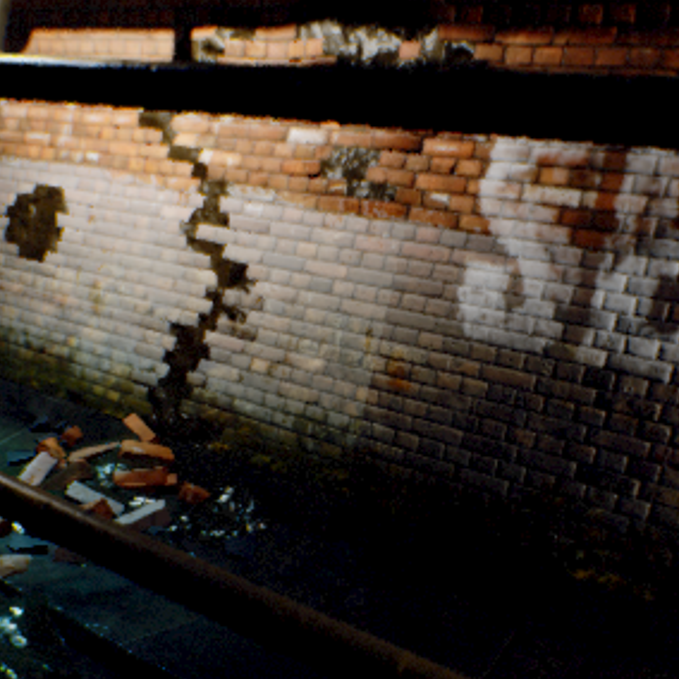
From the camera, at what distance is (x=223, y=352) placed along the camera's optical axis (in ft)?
16.2

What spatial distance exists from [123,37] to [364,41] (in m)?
2.00

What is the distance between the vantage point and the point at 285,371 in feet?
15.3

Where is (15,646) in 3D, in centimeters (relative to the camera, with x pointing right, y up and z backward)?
(-131, -126, -307)

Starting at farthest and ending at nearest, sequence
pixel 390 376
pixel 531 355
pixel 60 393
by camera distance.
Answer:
pixel 60 393 → pixel 390 376 → pixel 531 355

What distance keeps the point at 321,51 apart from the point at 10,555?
125 inches

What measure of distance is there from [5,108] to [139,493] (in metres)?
3.46

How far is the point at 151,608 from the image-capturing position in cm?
349

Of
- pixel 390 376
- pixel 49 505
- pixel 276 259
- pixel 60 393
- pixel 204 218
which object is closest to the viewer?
pixel 49 505

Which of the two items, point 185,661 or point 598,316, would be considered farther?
point 598,316

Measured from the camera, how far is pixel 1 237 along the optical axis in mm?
6259

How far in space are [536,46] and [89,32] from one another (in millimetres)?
3344

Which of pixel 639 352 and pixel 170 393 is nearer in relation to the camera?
pixel 639 352

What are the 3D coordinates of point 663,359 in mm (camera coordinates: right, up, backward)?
(1516, -108, -3489)

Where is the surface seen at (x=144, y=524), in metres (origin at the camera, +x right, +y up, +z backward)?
(-1.06, -1.03, -4.17)

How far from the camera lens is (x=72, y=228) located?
5.79m

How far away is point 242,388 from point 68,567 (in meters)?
1.51

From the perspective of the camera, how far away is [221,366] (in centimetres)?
492

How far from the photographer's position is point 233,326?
4878 mm

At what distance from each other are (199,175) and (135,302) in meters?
0.97

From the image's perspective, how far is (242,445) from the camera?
4.73m

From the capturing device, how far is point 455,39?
419 centimetres

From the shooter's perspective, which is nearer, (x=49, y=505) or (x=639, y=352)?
(x=49, y=505)
